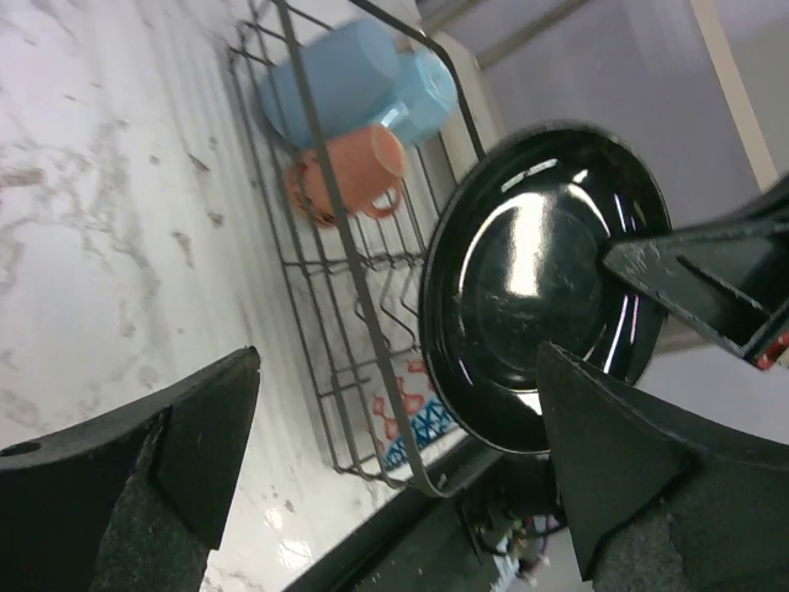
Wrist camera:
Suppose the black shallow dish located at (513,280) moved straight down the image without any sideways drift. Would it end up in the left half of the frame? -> No
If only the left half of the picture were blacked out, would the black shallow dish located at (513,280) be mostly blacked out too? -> No
